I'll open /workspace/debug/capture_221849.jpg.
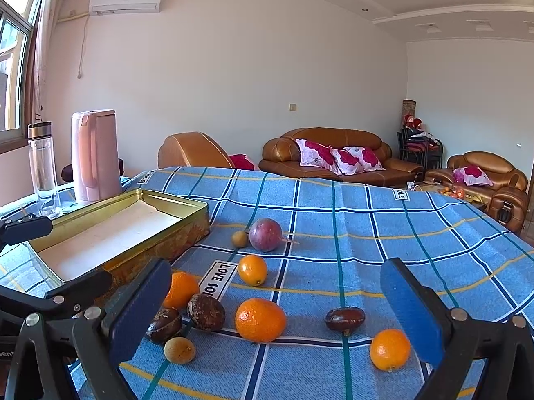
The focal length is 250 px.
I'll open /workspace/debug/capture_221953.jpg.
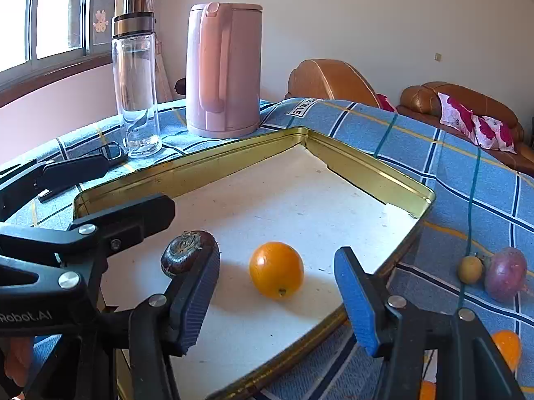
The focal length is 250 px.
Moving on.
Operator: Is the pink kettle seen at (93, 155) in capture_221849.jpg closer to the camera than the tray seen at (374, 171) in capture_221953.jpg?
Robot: no
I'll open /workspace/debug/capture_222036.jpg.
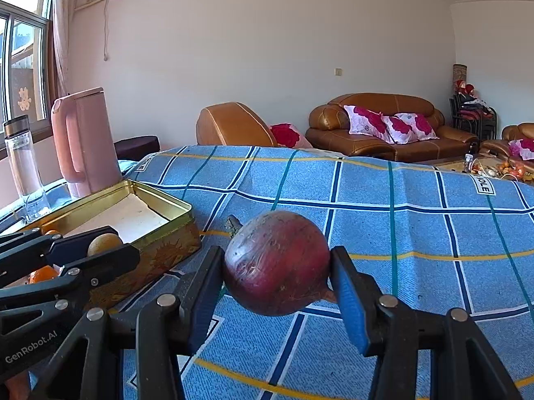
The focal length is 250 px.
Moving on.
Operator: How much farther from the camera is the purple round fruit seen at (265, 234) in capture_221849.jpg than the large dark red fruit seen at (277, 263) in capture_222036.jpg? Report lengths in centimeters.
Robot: 26 cm
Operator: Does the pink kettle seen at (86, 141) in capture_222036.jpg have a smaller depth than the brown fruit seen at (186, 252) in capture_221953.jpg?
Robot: no
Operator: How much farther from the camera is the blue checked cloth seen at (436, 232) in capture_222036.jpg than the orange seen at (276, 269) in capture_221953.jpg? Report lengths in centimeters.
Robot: 10 cm
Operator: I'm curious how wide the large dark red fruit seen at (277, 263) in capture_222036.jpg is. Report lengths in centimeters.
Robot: 5 cm
